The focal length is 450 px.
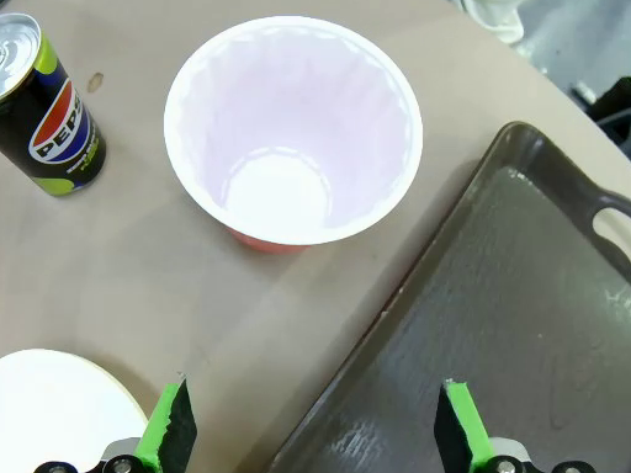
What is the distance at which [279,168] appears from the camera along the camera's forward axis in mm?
258

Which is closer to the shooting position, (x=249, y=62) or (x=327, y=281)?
(x=249, y=62)

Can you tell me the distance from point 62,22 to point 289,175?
0.212 m

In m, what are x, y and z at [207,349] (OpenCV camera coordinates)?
(-0.059, 0.062, 0.236)

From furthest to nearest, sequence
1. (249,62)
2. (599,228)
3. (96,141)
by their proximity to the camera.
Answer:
(599,228) > (96,141) > (249,62)

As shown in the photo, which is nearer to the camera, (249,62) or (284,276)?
(249,62)

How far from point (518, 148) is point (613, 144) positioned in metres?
0.115

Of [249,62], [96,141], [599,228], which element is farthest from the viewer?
[599,228]

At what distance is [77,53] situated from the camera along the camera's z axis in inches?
10.40

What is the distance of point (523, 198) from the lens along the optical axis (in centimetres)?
28.3

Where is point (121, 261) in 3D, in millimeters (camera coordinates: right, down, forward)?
(-111, 13, 239)

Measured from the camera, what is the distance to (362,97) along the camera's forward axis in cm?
18.6

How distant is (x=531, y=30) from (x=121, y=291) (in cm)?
156.3

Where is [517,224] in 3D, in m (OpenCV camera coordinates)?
(0.134, -0.009, 0.278)

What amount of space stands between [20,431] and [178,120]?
16.6cm

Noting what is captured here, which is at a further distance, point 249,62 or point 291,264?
point 291,264

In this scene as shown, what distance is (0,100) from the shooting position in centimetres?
13.8

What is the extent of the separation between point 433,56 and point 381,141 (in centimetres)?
15.5

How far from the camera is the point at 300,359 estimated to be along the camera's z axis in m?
0.242

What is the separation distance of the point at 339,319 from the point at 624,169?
0.268 meters

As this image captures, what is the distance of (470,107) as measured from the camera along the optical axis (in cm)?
29.5

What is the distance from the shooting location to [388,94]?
0.174 metres

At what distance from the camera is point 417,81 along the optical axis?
293 mm
